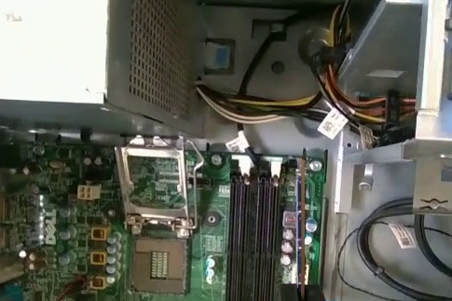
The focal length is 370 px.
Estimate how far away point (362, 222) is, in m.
0.28
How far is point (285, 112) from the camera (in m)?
0.26
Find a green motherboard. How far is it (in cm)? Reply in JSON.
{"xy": [110, 284], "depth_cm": 27.4}
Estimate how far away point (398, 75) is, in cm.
20.6
